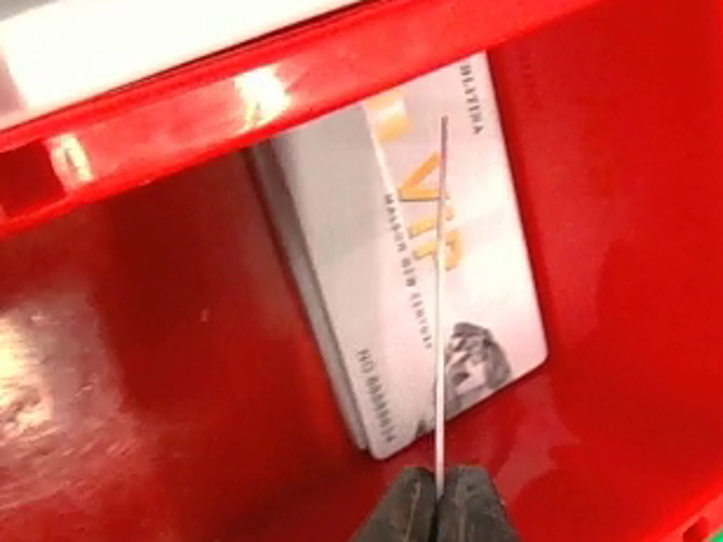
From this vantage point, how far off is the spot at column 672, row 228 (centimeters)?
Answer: 19.8 centimeters
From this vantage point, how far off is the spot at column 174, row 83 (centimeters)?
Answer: 12.3 centimeters
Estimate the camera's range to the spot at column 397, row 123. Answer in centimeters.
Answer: 21.7 centimeters
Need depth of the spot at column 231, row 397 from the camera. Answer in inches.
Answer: 8.7 inches
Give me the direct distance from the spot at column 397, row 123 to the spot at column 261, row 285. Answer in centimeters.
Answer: 4.4 centimeters
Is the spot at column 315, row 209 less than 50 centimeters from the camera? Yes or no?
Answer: yes
